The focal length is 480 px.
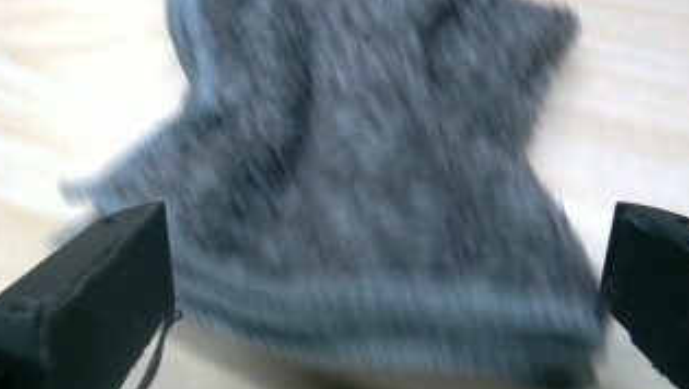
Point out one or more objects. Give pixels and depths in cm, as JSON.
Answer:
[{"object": "cloth", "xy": [364, 178], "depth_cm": 12.4}]

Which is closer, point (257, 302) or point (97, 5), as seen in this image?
point (257, 302)

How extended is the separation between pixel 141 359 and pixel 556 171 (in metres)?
0.131

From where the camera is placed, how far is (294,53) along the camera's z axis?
160mm

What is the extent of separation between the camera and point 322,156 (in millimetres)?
134

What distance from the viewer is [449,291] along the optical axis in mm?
102

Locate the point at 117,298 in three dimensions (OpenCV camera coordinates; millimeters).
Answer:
(-34, 15, 71)

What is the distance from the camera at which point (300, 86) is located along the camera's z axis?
152mm

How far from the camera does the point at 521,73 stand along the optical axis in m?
0.155

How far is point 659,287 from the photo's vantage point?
7.8 cm

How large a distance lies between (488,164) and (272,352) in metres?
0.075

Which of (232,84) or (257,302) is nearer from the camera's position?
(257,302)

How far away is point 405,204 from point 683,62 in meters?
0.125

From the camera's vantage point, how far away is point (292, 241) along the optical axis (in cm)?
11.8

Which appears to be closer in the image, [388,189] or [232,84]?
[388,189]

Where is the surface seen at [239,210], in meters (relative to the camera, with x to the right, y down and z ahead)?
(-0.027, 0.004, 0.124)

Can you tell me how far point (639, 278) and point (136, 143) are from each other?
0.142 metres

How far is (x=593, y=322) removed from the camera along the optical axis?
3.93 inches
